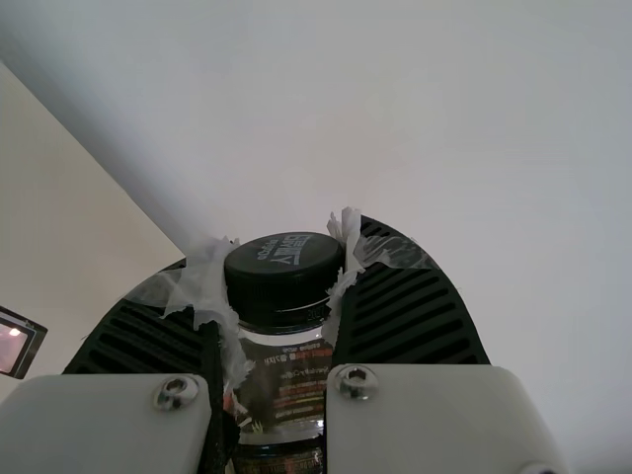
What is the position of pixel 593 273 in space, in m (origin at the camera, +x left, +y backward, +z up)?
(-0.481, -0.660, -0.073)

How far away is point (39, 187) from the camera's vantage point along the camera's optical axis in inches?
15.40

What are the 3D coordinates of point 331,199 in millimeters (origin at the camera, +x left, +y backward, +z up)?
(-22, -563, 45)

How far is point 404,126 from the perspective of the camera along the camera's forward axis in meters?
0.460

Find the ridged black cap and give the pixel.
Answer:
[283, 265]

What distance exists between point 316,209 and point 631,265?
53.1 centimetres

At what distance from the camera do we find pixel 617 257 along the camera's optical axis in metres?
0.625

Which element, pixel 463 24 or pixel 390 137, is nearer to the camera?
pixel 463 24

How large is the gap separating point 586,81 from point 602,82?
0.063ft

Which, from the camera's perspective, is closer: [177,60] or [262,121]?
[177,60]

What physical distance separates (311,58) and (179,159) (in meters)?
0.228

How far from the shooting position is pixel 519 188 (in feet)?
1.717

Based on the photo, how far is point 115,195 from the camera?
487 mm

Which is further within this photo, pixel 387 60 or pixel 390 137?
pixel 390 137

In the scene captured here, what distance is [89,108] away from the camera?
1.475ft

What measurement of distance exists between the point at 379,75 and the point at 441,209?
233mm

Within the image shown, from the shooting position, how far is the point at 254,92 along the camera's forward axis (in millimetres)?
430

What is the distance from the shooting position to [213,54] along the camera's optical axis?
39.6cm
